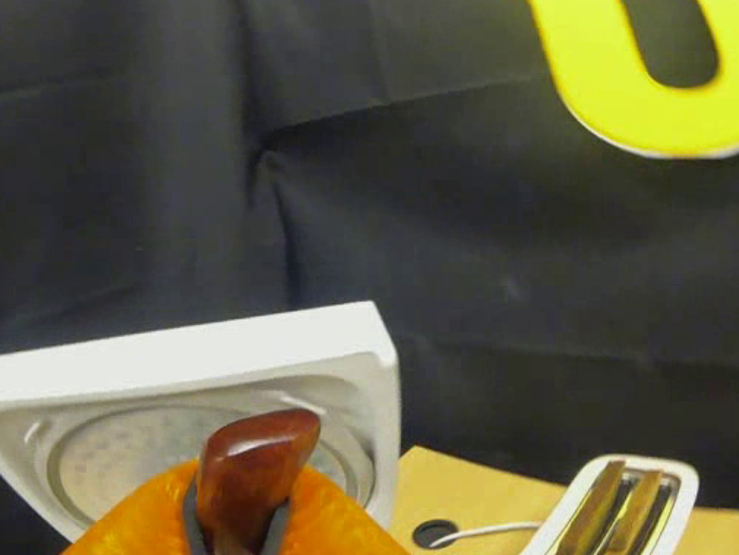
Locate the lid and estimate the distance from the camera (cm). (183, 390), 15.9 cm
What's the range from the camera to the point at (158, 189)? Reply in plain English. Depth: 70.4 cm.
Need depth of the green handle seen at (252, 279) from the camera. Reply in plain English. I can't see the green handle here.
